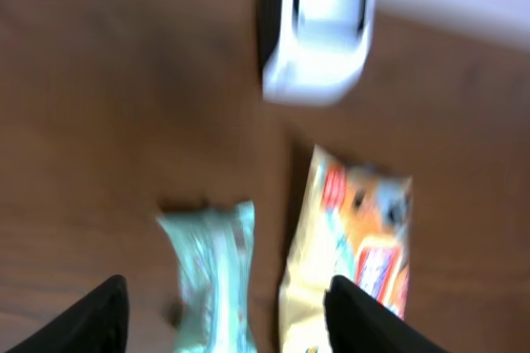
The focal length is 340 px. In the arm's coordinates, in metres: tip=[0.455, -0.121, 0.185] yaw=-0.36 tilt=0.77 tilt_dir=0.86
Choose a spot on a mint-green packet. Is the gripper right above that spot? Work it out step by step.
Mint-green packet: at (211, 233)
Going straight down, the gripper lands at: (144, 274)
Offset right in the image ≈ 0.043 m
Offset up in the image ≈ 0.031 m
Image right, in the arm's axes = (cos(yaw), sin(yaw)) = (cos(-0.36), sin(-0.36)) = (0.936, -0.352)
Image up, in the arm's axes = (-sin(yaw), cos(yaw)) = (0.352, 0.936)
Move = offset right × image right + offset up × image up = 0.043 × (0.936, -0.352) + 0.031 × (0.352, 0.936) = (0.051, 0.014) m
Target = tip + move = (0.455, -0.121) + (0.051, 0.014) = (0.506, -0.107) m
Distance to move = √(0.051² + 0.014²) = 0.053 m
Lined up (within 0.02 m)? 0.053 ≥ 0.02, so no
